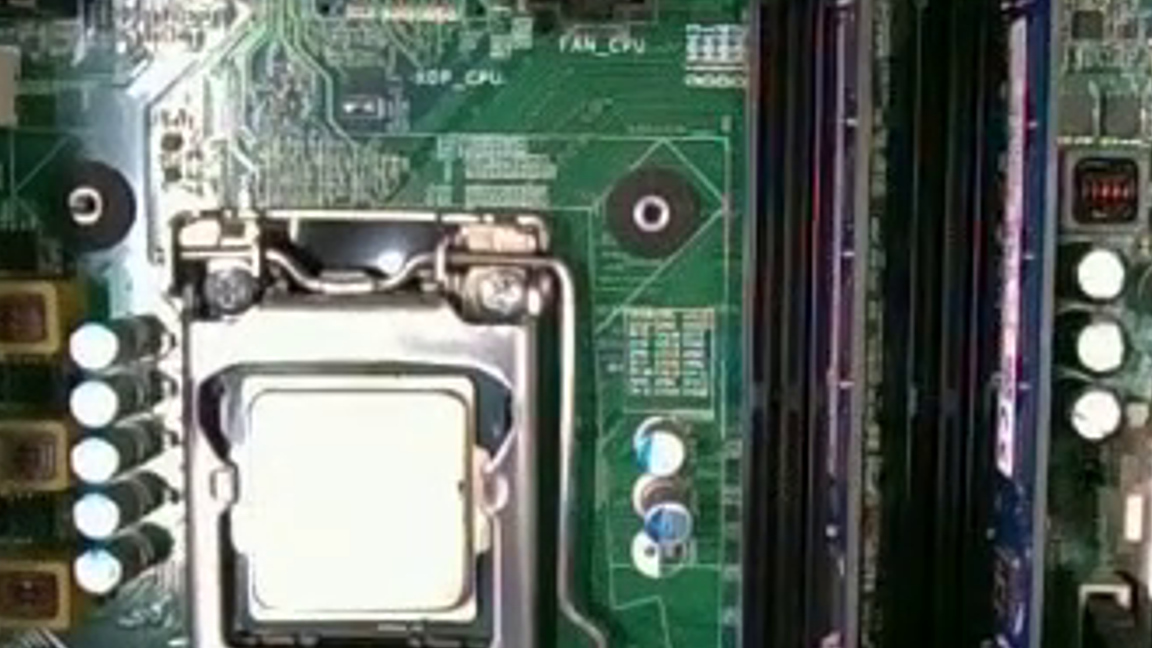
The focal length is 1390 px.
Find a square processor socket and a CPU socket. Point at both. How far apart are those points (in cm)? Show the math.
Square processor socket: at (372, 544), depth ≈ 18.4 cm
CPU socket: at (372, 422), depth ≈ 18.2 cm
Gap across the image ≈ 1.6 cm
Depth gap = 18.4 - 18.2 = 0.2 cm
Total distance = √(gap across the image² + depth gap²) = √(1.6² + 0.2²) = 1.6 cm
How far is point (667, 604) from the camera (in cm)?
19.0
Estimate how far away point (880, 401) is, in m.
0.184
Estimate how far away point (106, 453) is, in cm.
18.1
